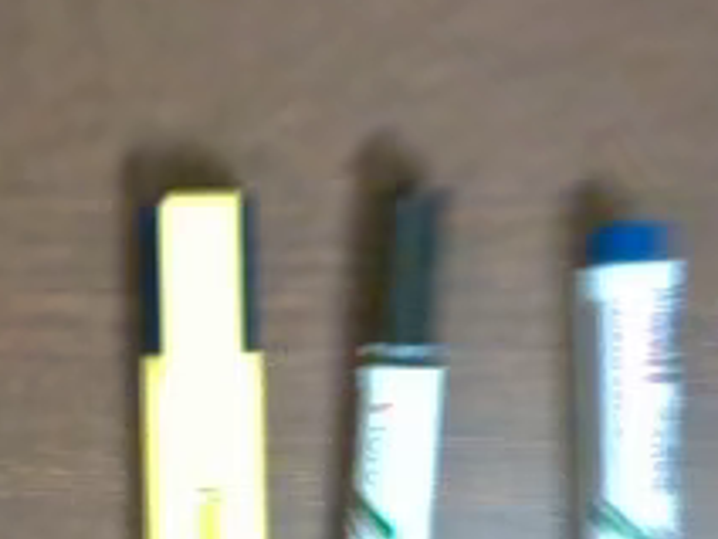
the spot at pixel 25,62 range from camera (centimeters): 23.9
estimated 3D distance, the spot at pixel 702,364 to the spot at pixel 523,174 (centimeters): 6.1
the spot at pixel 706,377 to the spot at pixel 455,123 straight line (centimeters): 8.3
range to the spot at pixel 675,286 (centimeters): 26.8
